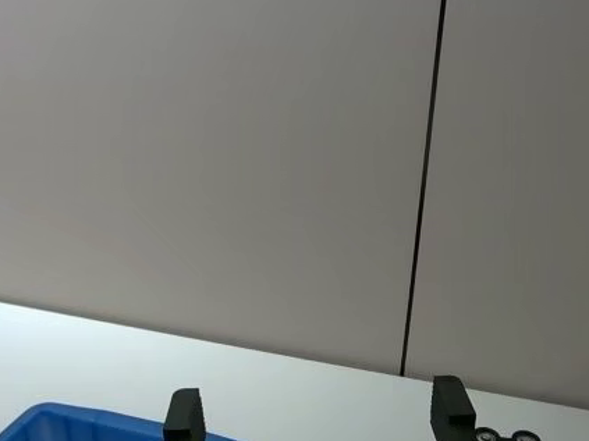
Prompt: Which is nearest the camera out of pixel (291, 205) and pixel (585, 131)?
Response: pixel (585, 131)

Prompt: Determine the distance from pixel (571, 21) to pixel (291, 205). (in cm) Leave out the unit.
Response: 28.0

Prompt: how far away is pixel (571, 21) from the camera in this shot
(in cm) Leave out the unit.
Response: 42.3

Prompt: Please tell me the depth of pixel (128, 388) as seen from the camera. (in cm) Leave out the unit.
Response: 52.5

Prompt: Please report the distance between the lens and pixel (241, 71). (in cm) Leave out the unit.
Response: 51.6

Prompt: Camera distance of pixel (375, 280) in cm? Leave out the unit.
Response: 53.9

